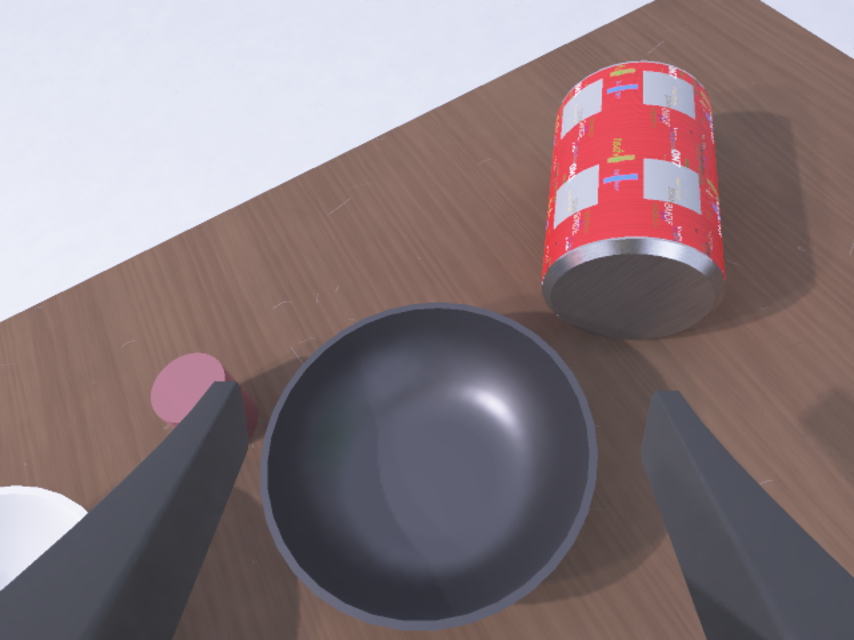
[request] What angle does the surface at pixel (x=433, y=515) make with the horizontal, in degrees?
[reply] 0 deg.
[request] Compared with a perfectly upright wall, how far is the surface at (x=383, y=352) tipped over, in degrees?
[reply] 31 deg.
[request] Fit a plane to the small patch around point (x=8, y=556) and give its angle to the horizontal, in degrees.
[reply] 50 deg.
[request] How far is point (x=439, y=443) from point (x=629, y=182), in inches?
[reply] 5.4 inches.
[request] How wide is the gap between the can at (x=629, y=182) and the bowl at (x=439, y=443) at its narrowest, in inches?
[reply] 0.8 inches.
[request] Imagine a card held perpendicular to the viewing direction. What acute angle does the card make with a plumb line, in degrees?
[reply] 57 deg.
